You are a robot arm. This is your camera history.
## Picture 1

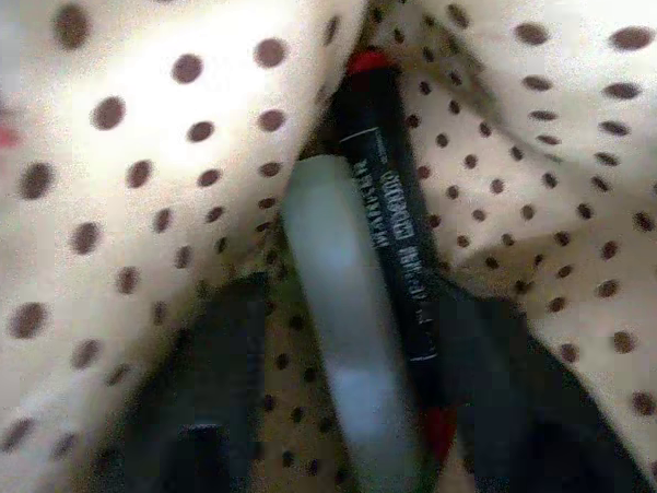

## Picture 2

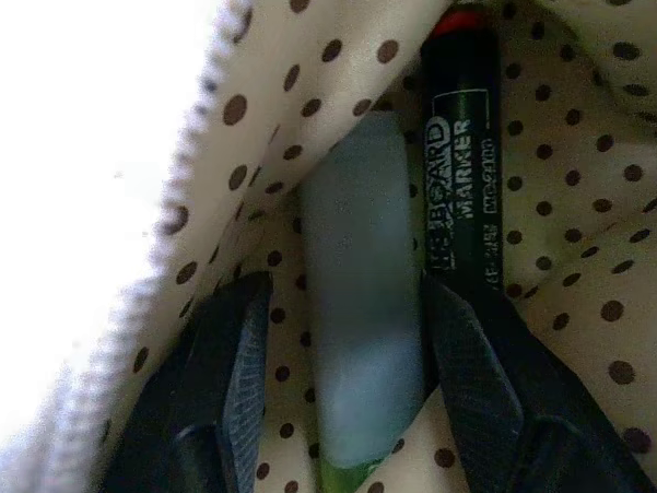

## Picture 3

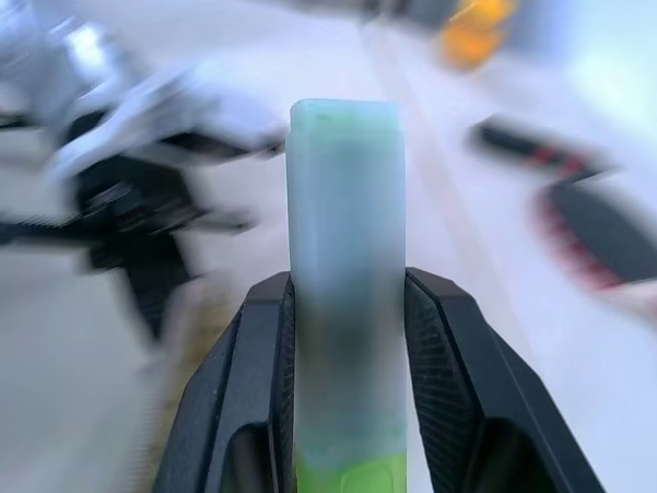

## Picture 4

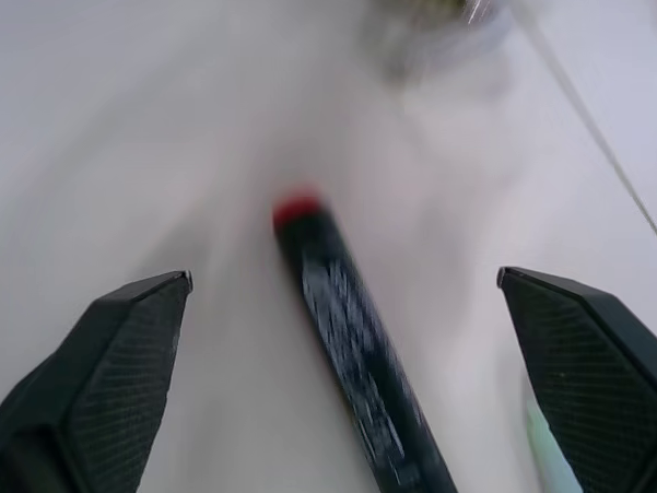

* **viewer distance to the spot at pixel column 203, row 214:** 0.148 metres.
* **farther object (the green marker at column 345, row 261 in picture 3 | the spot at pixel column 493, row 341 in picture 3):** The green marker at column 345, row 261 in picture 3.
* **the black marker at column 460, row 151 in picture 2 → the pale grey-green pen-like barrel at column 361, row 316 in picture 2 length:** 0.047 metres.
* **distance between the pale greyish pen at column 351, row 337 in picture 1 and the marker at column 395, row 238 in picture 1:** 0.027 metres.
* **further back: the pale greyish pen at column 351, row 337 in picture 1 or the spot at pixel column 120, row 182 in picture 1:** The pale greyish pen at column 351, row 337 in picture 1.
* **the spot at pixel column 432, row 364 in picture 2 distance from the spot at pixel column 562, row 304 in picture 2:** 0.031 metres.
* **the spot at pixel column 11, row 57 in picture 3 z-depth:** 0.203 metres.
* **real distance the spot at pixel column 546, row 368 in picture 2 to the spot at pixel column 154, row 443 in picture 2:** 0.057 metres.
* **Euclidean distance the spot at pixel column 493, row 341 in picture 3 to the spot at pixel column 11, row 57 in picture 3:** 0.246 metres.
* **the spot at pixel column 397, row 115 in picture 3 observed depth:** 0.094 metres.
